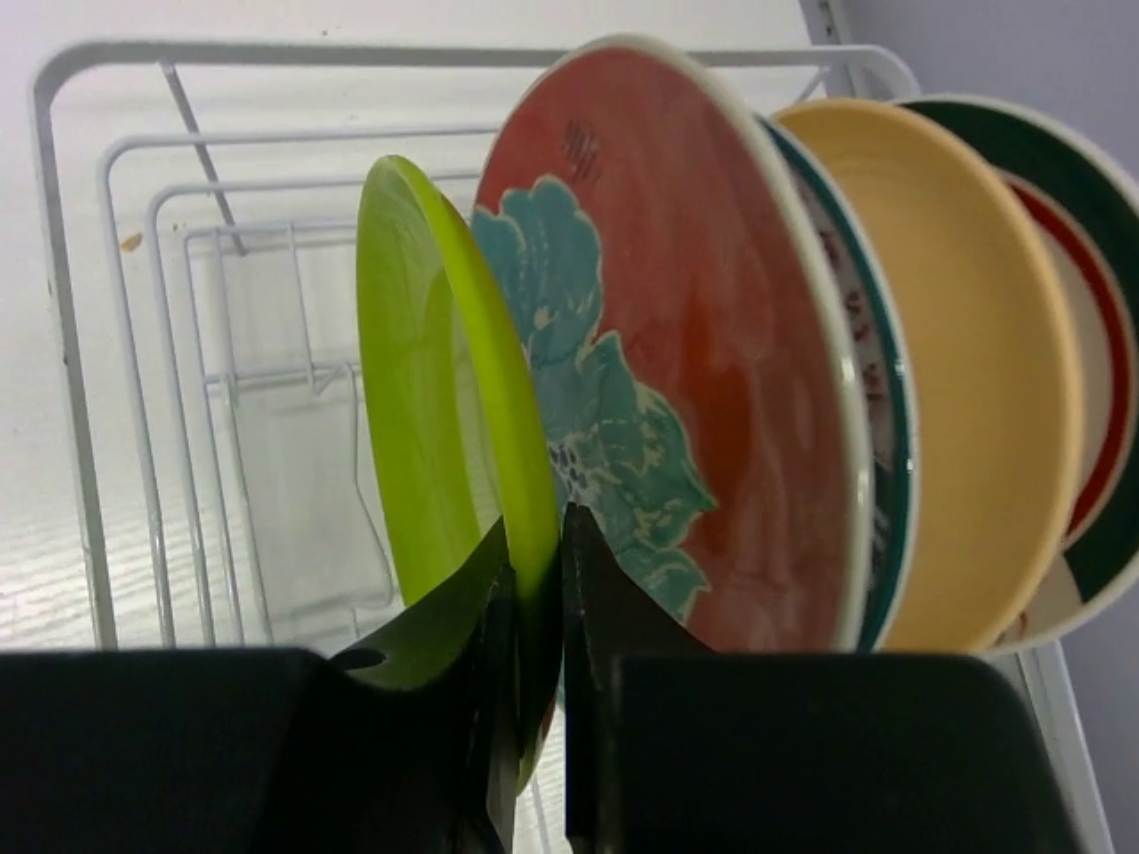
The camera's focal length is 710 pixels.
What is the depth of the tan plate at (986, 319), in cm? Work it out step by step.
Real span ≈ 14.3 cm
Edge pixels: (903, 109), (1008, 623)
Span in pixels = √((1008 − 903)² + (623 − 109)²) = 525 px
Depth = focal length × real span ÷ span in pixels = 710 × 14.3 ÷ 525 = 19.3 cm
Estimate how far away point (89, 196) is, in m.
0.293
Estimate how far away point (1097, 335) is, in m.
0.204
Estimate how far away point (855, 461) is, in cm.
12.5
